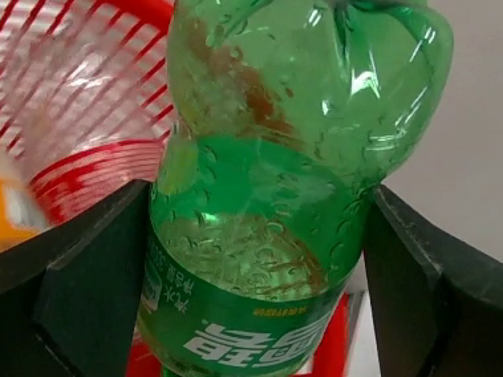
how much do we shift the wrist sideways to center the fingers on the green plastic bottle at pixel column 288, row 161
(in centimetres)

0.8 cm right.

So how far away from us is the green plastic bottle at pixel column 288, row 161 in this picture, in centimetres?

11.4 cm.

